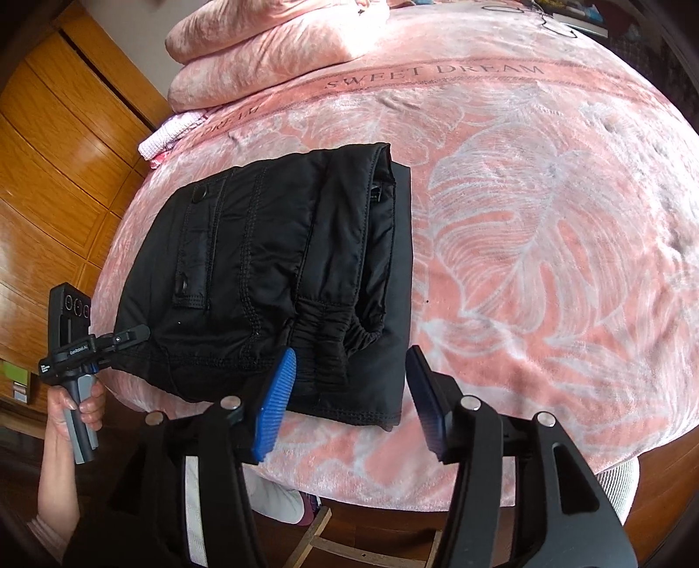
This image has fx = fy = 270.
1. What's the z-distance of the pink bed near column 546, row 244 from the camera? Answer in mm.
178 mm
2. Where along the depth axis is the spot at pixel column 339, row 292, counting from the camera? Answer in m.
0.15 m
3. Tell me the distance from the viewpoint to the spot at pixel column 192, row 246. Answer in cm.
19 cm
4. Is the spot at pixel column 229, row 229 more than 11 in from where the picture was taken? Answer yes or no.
No
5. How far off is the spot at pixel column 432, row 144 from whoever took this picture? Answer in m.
0.26 m
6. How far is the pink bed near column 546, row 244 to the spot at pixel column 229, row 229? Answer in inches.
10 in
